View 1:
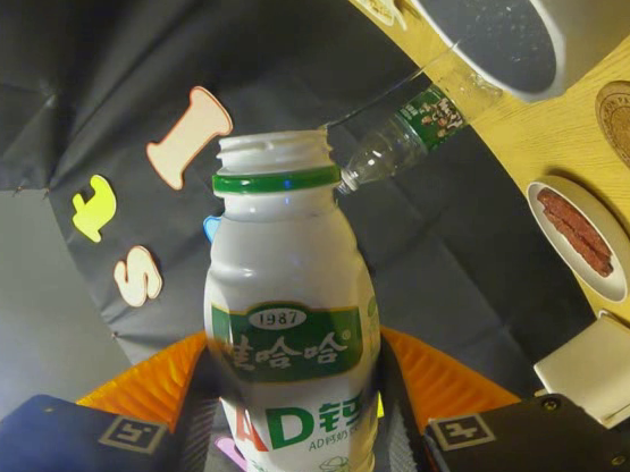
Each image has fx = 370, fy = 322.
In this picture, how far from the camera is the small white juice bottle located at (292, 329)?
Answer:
101 mm
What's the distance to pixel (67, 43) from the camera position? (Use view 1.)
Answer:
628 mm
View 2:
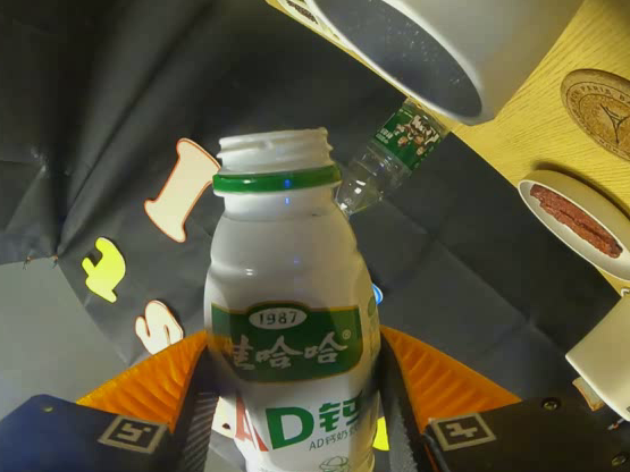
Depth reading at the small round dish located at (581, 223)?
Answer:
307 mm
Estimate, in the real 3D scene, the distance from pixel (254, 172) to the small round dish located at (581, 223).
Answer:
354 mm
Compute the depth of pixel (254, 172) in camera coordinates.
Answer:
97 mm
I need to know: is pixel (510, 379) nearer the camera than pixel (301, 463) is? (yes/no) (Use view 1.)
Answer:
No
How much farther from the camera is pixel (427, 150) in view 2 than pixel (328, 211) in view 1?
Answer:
234 mm
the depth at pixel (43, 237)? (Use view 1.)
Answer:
1190 mm
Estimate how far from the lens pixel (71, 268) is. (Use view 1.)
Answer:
1218 mm
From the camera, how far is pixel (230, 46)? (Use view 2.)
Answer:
791 mm
